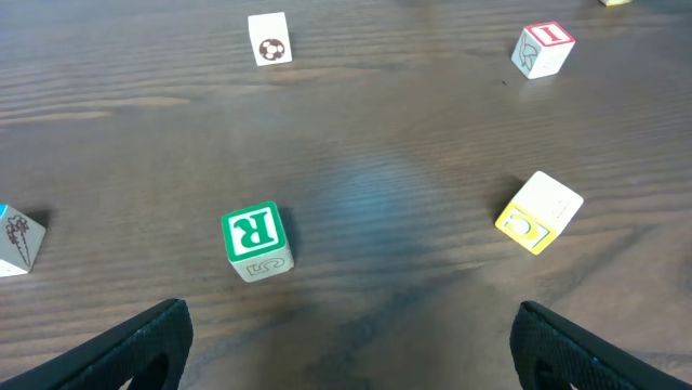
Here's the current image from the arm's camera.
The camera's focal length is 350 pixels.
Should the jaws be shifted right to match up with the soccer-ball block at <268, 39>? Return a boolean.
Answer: false
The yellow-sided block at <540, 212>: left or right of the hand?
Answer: right
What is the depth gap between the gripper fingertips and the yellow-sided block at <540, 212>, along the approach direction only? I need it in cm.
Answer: 9.5 cm
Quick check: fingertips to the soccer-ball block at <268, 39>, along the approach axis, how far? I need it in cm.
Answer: 24.2 cm
